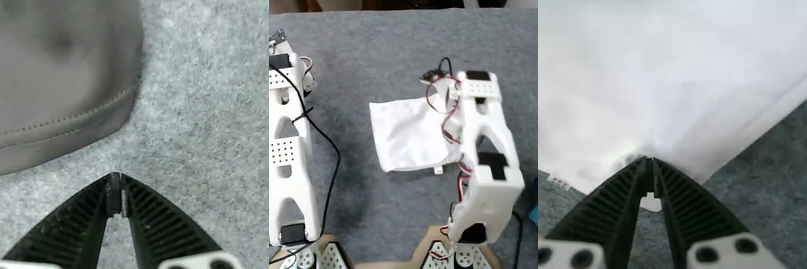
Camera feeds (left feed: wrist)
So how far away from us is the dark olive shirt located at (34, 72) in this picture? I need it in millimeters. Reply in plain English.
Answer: The camera is separated from the dark olive shirt located at (34, 72) by 111 mm.
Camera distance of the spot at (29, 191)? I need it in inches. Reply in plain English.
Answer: Relative to the camera, the spot at (29, 191) sits at a depth of 5.2 in.
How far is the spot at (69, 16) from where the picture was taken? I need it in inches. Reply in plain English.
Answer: From where the picture was taken, the spot at (69, 16) is about 4.3 in away.
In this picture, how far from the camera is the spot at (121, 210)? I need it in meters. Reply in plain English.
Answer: The depth of the spot at (121, 210) is 0.119 m.
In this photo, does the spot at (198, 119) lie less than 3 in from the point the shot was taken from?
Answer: no
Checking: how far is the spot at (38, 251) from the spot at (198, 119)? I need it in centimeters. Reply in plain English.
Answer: The distance from the spot at (38, 251) to the spot at (198, 119) is 8.6 cm.
